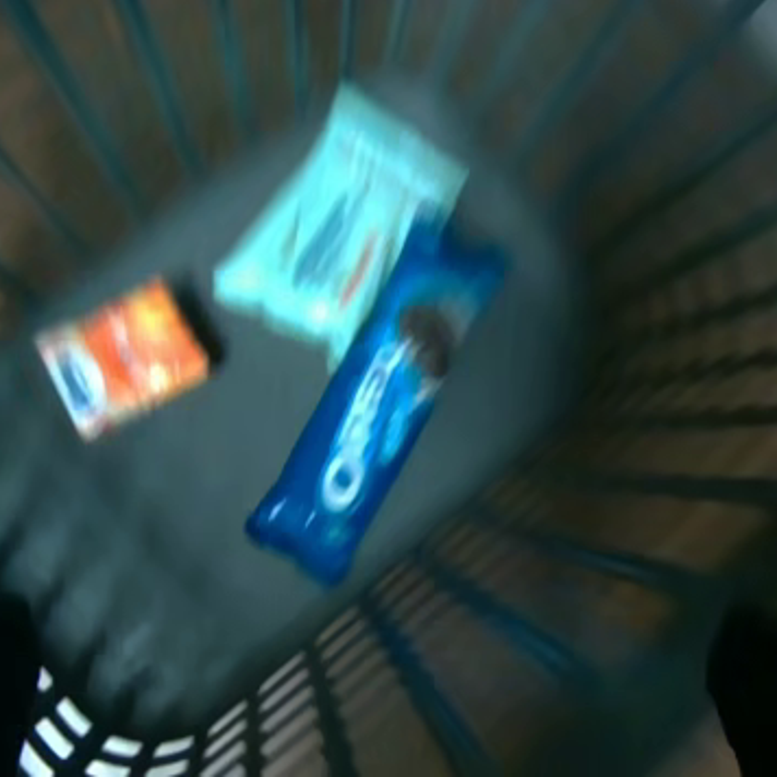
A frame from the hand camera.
Prompt: Mirror the photo across its vertical centre line. From the orange packet at (x=121, y=356), which way is the pale teal packet at (x=330, y=221) now, right or left?
Response: left

Prompt: To crop away whatever lies beyond the orange packet at (x=121, y=356), on the side opposite the blue cookie packet at (x=376, y=417), which edge of the image would you trim, right or left?
Response: left

Prompt: Reading the picture upward from its lower edge, which comes last, the orange packet at (x=121, y=356) or the pale teal packet at (x=330, y=221)?
Response: the pale teal packet

